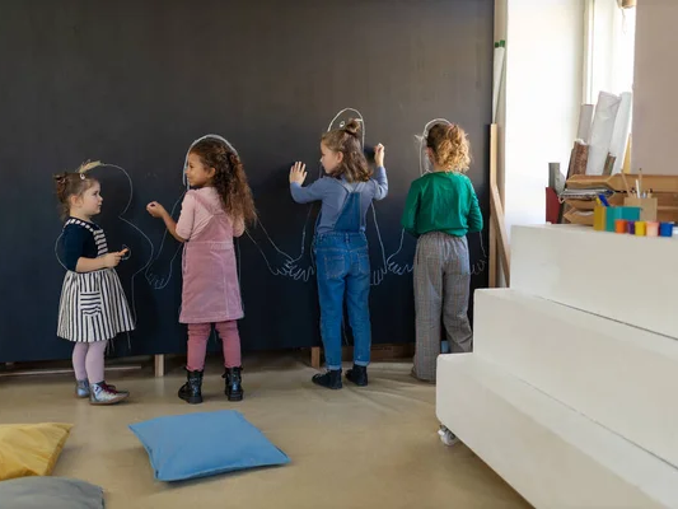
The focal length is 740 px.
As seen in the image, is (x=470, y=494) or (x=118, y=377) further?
(x=118, y=377)

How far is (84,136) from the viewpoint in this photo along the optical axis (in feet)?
12.7

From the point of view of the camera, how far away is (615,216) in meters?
2.36

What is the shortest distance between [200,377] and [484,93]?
226cm

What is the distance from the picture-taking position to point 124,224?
393cm

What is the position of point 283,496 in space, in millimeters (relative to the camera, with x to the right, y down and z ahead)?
(-190, 823, 2506)

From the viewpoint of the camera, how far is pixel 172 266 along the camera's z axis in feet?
13.1

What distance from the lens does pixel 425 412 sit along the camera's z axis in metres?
3.41

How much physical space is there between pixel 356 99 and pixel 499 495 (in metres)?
2.38

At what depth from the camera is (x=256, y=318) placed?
13.5 feet

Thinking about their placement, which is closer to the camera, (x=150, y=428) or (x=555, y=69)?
(x=150, y=428)

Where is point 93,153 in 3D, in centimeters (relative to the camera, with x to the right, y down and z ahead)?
(-128, -53, 387)

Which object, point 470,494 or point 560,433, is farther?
point 470,494

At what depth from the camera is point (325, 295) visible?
388cm

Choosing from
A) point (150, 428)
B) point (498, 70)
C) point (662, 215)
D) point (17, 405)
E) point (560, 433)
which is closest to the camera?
point (560, 433)

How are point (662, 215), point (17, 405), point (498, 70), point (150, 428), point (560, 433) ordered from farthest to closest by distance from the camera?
point (498, 70) > point (17, 405) > point (150, 428) > point (662, 215) > point (560, 433)

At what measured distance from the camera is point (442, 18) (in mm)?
4189

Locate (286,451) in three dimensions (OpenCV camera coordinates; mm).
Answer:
(-207, 781, 2934)

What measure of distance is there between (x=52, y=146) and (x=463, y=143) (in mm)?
2141

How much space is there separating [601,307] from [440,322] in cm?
183

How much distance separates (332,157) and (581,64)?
1720mm

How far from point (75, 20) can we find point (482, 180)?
2.38 meters

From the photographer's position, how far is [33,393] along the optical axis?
378cm
